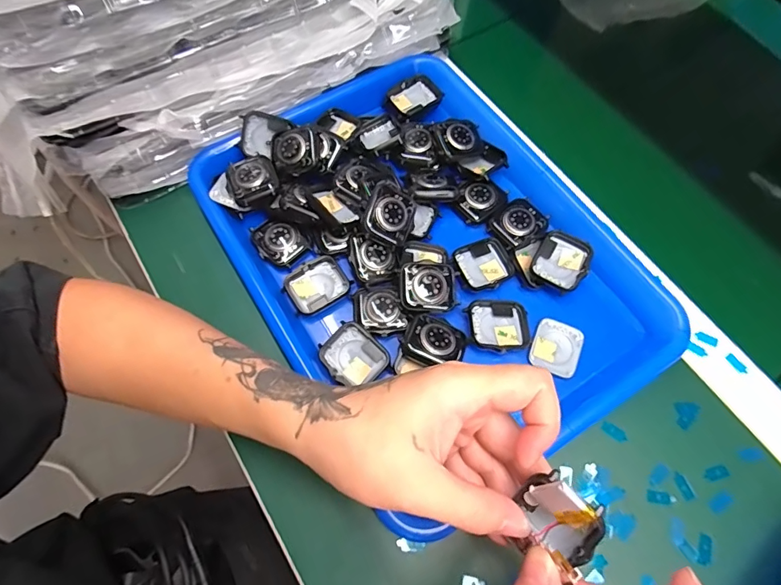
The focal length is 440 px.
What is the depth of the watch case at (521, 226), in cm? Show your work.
Edges: (499, 240), (536, 208)
Real size ≈ 3.9 cm
Size in pixels = √((536 − 499)² + (240 − 208)²) = 49 px
Distance from the camera = focal length × real size / size in pixels = 440 × 3.9 / 49 = 35.0 cm
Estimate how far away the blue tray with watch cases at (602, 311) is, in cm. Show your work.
Edges: (297, 106), (556, 453)
Real size ≈ 33.1 cm
Size in pixels = √((556 − 297)² + (453 − 106)²) = 433 px
Distance from the camera = focal length × real size / size in pixels = 440 × 33.1 / 433 = 33.6 cm
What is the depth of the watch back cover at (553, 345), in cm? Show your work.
Edges: (567, 324), (551, 373)
Real size ≈ 3.7 cm
Size in pixels = √((567 − 551)² + (373 − 324)²) = 52 px
Distance from the camera = focal length × real size / size in pixels = 440 × 3.7 / 52 = 31.3 cm
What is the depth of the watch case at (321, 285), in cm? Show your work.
Edges: (291, 300), (340, 268)
Real size ≈ 4.4 cm
Size in pixels = √((340 − 291)² + (300 − 268)²) = 59 px
Distance from the camera = focal length × real size / size in pixels = 440 × 4.4 / 59 = 32.8 cm
